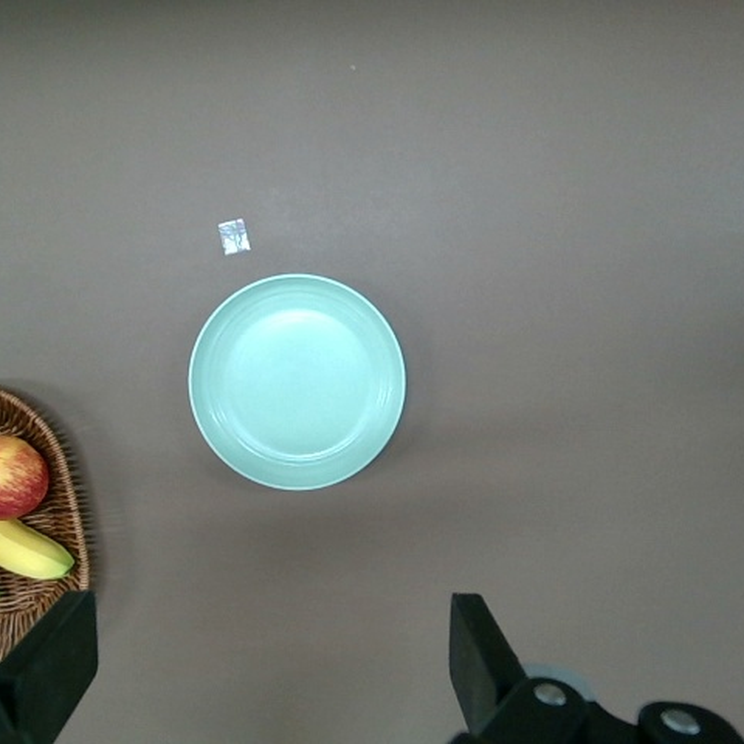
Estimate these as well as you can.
Prompt: From the camera's perspective on the wrist, up or down to point at the small pale scrap?
A. down B. up
Response: B

Prompt: Estimate the left/right move needed to align the gripper with the small pale scrap.
A. left by 0.064 m B. right by 0.064 m
Response: A

Prompt: Would you say the end effector should go up or down, in its camera view, to point directly at the pale mint-green plate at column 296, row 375?
A. down B. up
Response: B

Prompt: Guess how far the small pale scrap is from the lens.
A. 0.560 m B. 0.296 m C. 0.083 m D. 0.156 m
Response: A

